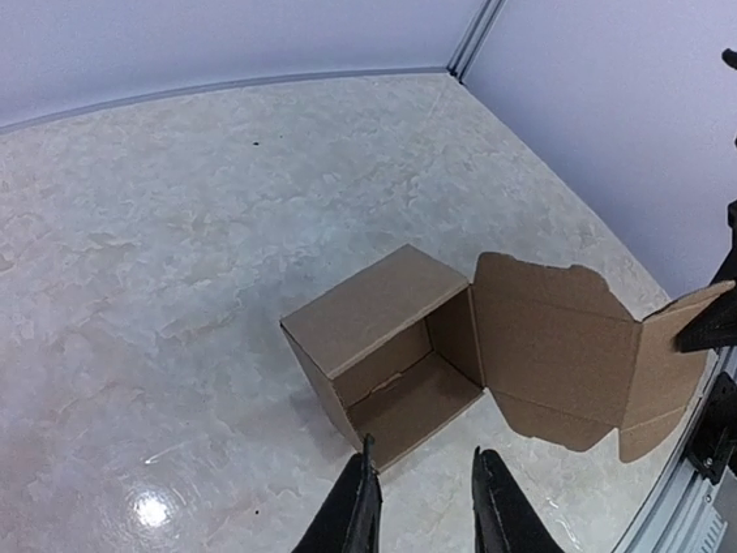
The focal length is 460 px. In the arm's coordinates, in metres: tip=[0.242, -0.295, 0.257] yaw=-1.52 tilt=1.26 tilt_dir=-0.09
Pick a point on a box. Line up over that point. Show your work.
Box: pixel (540, 358)
Spot straight below the gripper: (284, 550)
Error right in the image ≈ 0.123 m
Error up in the image ≈ 0.107 m
Image right, in the arm's axes = (cos(yaw), sin(yaw)) = (cos(-1.52), sin(-1.52)) = (0.051, -0.999)
Image up, in the arm's axes = (-sin(yaw), cos(yaw)) = (0.999, 0.051)
Move = error right · image right + error up · image up = 0.123 · (0.051, -0.999) + 0.107 · (0.999, 0.051) = (0.113, -0.117) m
Target = tip + move = (0.242, -0.295) + (0.113, -0.117) = (0.355, -0.412) m
Length of the move = √(0.113² + (-0.117)²) = 0.163 m
Lined up before the move (within 0.02 m)? 0.163 ≥ 0.02, so no
